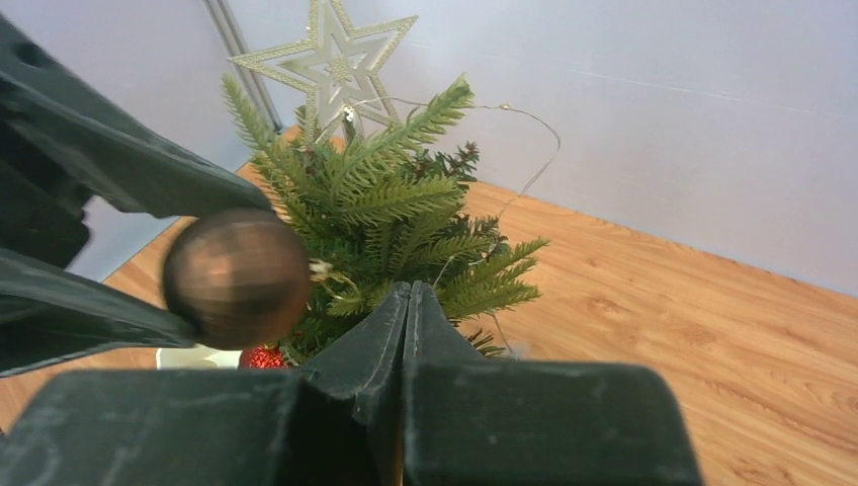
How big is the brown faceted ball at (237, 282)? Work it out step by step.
True size: about 4.3 cm
Edge pixels: (219, 214), (254, 346)
Size in pixels = sqrt((254 - 219)^2 + (346 - 214)^2) = 137 px
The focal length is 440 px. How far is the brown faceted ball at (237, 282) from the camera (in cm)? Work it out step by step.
Distance = focal length * true size / size in pixels = 440 * 4.3 / 137 = 13.8 cm
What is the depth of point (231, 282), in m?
0.125
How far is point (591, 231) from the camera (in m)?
0.672
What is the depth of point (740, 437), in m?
0.463
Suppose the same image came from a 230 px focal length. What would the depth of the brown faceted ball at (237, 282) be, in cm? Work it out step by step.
Distance = focal length * true size / size in pixels = 230 * 4.3 / 137 = 7.2 cm
